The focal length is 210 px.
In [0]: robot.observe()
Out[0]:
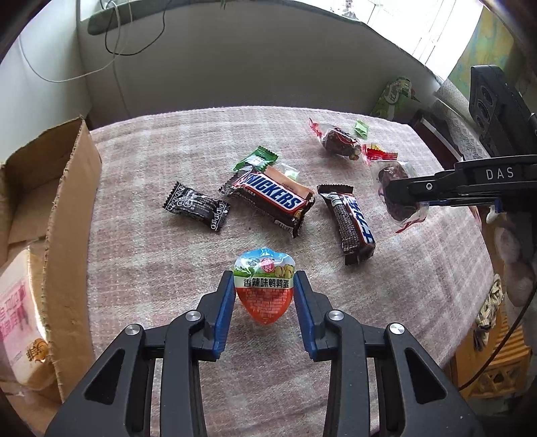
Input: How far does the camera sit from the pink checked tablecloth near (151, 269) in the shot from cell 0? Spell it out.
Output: Five inches
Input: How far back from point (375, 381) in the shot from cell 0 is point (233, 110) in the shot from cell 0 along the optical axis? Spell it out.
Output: Five inches
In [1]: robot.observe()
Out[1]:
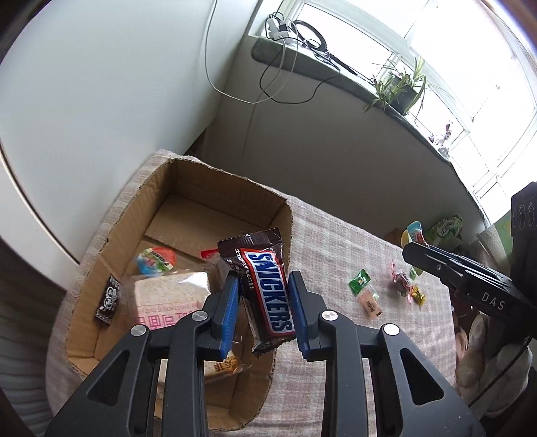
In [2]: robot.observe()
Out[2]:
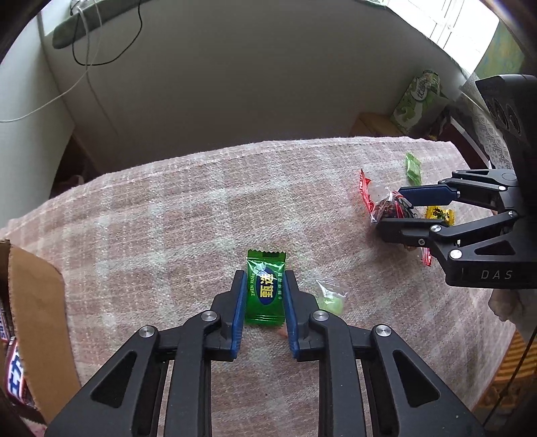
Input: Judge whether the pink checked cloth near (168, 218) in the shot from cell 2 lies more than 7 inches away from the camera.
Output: No
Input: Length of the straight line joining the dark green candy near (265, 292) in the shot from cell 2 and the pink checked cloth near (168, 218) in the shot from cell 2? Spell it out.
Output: Three inches
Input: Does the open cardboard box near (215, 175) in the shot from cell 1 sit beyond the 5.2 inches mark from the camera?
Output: Yes
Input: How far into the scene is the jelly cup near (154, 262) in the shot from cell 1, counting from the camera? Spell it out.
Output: Eight inches
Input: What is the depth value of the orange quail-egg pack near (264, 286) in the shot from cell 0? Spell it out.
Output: Five inches
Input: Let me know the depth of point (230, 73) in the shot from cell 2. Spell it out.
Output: Sixteen inches
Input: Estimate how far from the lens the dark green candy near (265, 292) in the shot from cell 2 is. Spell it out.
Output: Five inches
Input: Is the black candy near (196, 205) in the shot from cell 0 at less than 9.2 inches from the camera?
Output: Yes
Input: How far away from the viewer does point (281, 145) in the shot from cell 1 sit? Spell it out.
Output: Twenty-seven inches
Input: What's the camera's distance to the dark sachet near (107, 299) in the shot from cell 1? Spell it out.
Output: Six inches
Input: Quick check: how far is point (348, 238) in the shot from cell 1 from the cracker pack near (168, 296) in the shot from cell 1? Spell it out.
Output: Twelve inches
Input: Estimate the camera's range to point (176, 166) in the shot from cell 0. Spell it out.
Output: Seven inches
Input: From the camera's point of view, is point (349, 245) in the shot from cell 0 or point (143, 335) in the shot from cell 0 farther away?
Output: Point (349, 245) in the shot from cell 0
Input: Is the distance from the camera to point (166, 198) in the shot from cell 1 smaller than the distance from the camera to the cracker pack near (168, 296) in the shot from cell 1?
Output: No
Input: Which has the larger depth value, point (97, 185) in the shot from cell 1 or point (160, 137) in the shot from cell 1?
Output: Point (160, 137) in the shot from cell 1
